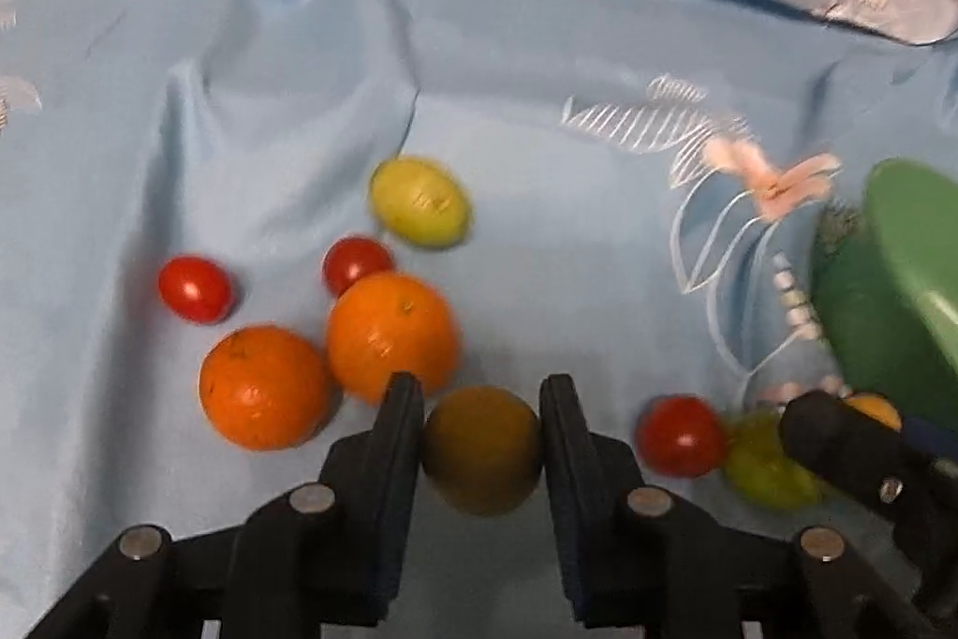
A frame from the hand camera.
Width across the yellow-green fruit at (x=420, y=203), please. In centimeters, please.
4.5 centimeters
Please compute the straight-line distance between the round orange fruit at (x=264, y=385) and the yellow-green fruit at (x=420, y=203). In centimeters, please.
10.1 centimeters
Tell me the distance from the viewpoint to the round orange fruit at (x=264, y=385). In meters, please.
0.157 meters
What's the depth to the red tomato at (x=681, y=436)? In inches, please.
7.2 inches
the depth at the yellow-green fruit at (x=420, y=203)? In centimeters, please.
23.0 centimeters
